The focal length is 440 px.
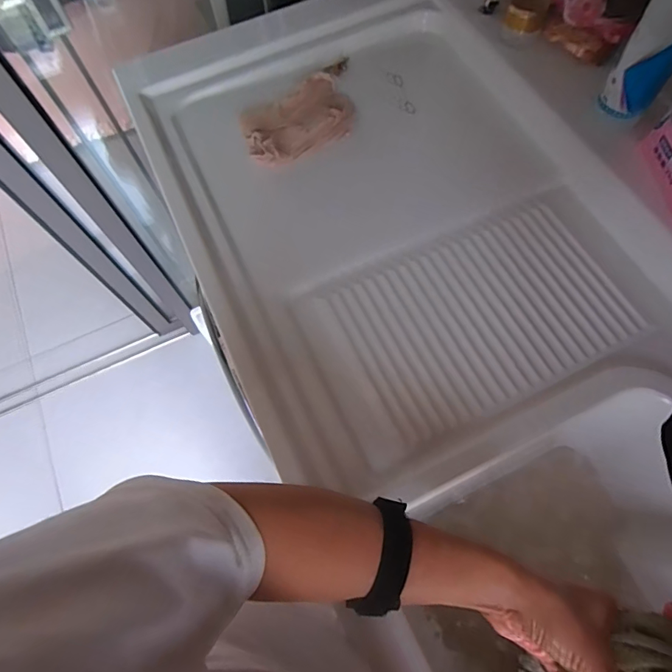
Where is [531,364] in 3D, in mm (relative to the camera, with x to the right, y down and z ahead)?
(213, 31, 481)

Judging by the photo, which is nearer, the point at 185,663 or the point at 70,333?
the point at 185,663

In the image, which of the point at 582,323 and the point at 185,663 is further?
the point at 582,323

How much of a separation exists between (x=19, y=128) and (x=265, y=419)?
2.120 ft

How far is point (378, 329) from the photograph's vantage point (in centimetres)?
50.1

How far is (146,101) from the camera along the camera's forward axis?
611 mm

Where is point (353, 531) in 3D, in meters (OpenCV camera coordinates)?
(0.011, 0.123, 0.277)

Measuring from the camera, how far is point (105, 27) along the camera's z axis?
143.4 cm

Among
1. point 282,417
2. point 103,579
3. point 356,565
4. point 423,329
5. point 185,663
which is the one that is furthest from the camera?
point 423,329

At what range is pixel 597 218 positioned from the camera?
1.893 feet

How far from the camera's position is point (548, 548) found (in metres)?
0.572

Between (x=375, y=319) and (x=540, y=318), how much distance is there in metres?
0.190

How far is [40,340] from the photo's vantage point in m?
1.663

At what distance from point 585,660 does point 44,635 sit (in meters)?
0.302

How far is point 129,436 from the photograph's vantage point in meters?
1.337

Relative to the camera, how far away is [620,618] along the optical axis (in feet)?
0.980

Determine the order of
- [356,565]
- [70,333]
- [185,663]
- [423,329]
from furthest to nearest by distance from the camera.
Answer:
[70,333] > [423,329] > [356,565] > [185,663]

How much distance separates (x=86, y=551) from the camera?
170mm

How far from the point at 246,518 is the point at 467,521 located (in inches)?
16.62

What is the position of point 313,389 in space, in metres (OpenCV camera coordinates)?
(-0.024, 0.057, 0.472)

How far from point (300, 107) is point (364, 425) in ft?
1.493

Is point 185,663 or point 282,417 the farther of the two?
point 282,417

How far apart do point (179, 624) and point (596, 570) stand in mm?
561
